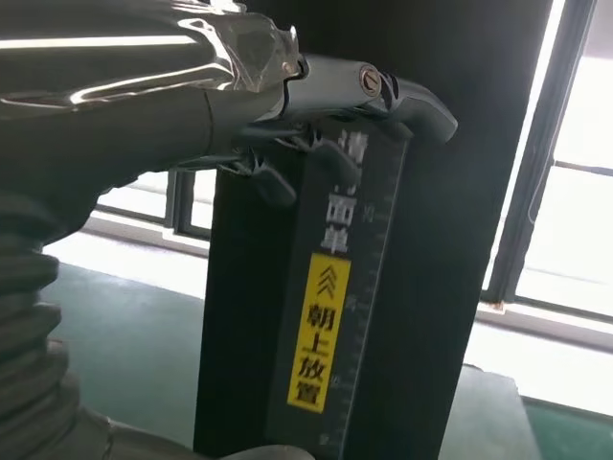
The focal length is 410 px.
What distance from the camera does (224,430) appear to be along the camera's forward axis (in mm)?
269

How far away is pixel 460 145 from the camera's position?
0.653ft

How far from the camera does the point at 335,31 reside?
20.5cm

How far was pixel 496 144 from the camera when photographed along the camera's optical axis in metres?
0.194

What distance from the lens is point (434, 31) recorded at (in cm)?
19.3

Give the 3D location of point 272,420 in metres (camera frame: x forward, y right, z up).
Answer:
(0.258, -0.021, -0.118)

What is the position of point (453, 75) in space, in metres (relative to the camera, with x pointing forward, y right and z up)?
(0.194, 0.071, 0.075)

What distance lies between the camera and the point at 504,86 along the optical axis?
0.189 m

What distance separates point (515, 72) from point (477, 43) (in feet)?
0.075

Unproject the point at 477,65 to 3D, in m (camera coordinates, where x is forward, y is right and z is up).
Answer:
(0.190, 0.082, 0.079)

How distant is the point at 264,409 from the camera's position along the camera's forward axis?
25.8 centimetres

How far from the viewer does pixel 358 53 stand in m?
0.204

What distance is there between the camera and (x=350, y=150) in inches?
8.43
